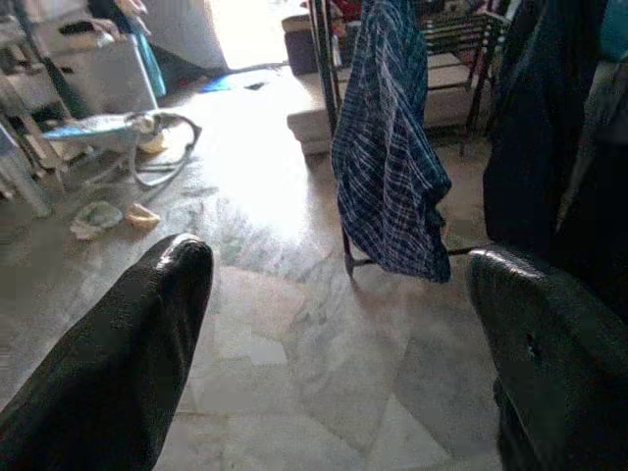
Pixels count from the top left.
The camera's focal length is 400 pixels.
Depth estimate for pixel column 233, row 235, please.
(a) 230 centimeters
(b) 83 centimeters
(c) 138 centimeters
c

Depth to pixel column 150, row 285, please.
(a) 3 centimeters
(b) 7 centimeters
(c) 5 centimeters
b

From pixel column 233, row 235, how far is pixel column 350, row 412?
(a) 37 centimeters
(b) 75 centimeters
b

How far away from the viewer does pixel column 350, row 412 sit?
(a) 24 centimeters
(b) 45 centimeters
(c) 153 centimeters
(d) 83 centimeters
d

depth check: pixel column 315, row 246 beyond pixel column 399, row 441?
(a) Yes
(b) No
a

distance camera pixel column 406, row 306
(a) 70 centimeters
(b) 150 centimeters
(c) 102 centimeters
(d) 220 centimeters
c

